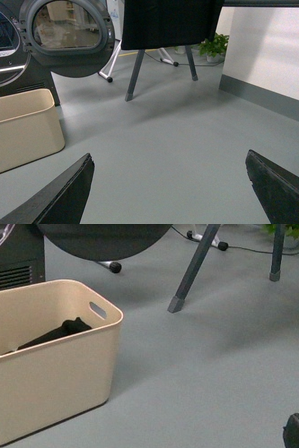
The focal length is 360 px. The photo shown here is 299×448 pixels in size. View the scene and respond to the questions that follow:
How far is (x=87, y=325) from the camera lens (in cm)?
95.7

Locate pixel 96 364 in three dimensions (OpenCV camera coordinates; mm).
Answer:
(-119, 63, 793)

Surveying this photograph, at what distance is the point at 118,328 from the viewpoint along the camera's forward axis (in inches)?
30.74

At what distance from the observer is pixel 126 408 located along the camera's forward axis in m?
0.88

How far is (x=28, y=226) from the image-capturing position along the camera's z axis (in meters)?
1.04

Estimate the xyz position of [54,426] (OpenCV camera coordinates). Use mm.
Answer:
(-215, 207, 784)

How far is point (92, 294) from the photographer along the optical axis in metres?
0.92

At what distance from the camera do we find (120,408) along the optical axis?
2.887 feet

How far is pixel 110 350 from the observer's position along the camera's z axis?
800 mm

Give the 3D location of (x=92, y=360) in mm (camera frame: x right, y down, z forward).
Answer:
(-126, 54, 777)

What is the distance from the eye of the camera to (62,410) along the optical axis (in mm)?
799

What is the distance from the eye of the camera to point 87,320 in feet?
3.11
